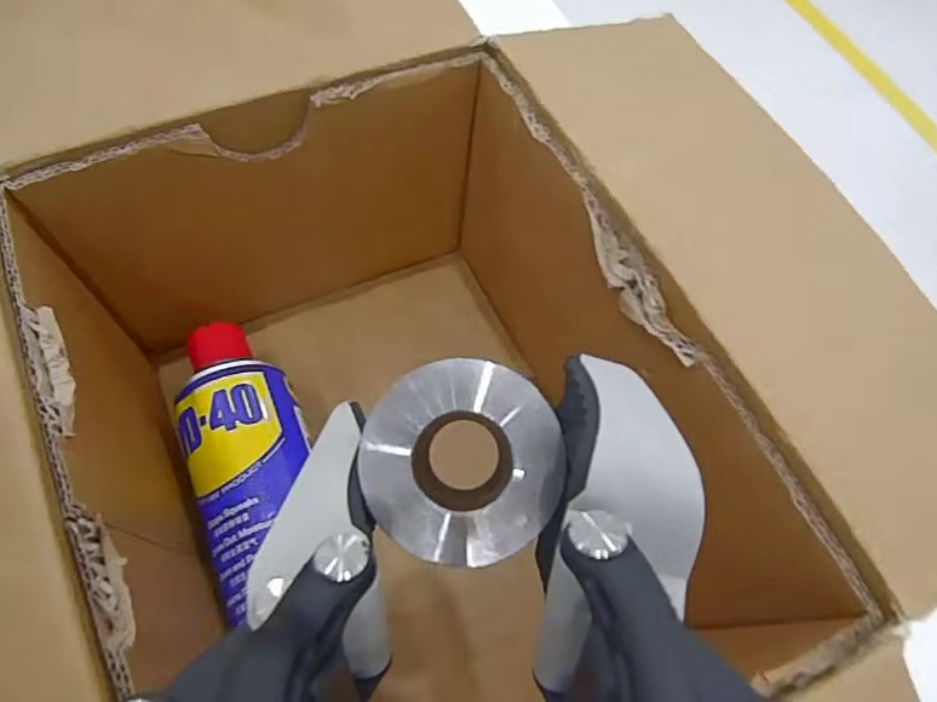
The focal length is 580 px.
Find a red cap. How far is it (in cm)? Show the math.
Location: (219, 341)
Opposite edges: (188, 350), (245, 337)
Size in pixels = √((245 − 188)² + (350 − 337)²) = 58 px
Actual size ≈ 3.1 cm
Depth = focal length × actual size / size in pixels = 580 × 3.1 / 58 = 31.0 cm
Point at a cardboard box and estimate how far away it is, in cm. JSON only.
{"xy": [274, 128], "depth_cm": 26.6}
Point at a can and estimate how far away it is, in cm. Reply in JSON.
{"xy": [236, 413], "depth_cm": 28.8}
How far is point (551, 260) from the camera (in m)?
0.302
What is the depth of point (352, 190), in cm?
31.9
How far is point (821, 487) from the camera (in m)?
0.202
